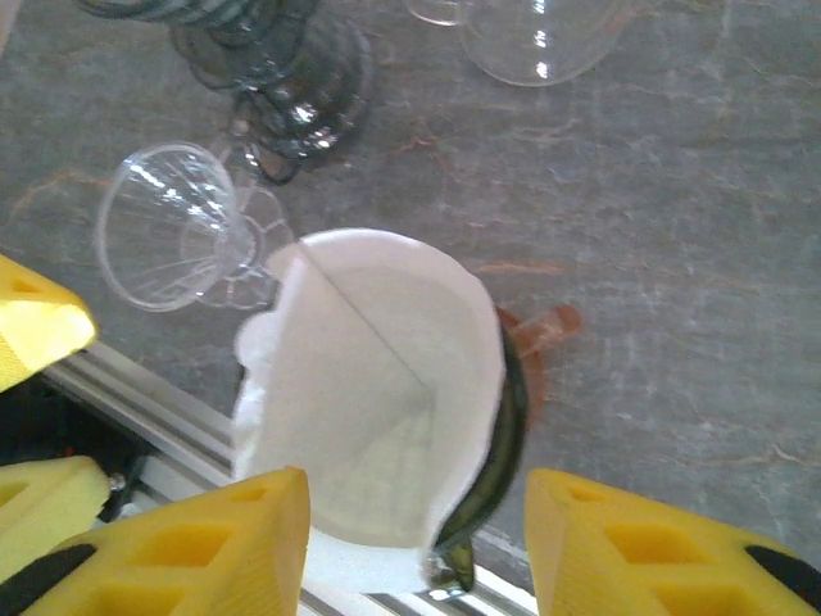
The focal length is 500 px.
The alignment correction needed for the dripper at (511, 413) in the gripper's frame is 30 millimetres right and 30 millimetres down.
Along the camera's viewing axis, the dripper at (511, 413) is 161 millimetres out.
